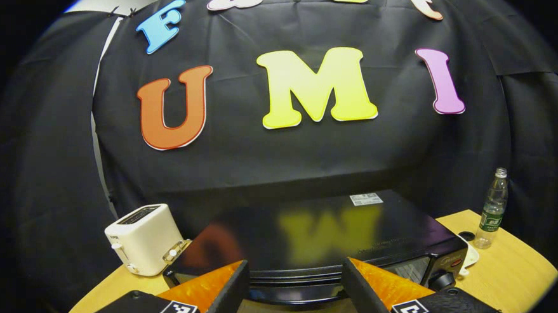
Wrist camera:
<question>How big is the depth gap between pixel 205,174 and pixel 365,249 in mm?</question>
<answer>431 millimetres</answer>
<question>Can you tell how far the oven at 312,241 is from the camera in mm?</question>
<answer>201 millimetres</answer>
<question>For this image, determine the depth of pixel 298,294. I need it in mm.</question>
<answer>129 millimetres</answer>
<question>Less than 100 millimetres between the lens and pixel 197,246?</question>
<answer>nope</answer>
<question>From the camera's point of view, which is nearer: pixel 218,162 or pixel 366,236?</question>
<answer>pixel 366,236</answer>
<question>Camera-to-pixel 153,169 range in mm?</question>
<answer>613 millimetres</answer>
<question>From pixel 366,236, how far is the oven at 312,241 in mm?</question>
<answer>61 millimetres</answer>
